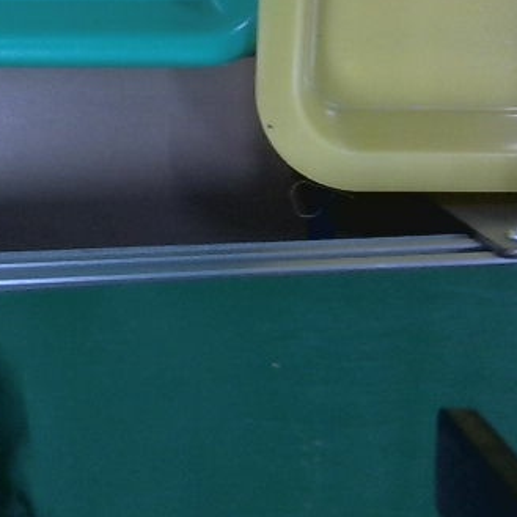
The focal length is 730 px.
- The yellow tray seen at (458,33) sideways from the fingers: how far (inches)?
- Right 3.9 inches.
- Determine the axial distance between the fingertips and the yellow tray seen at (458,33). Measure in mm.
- 117 millimeters.
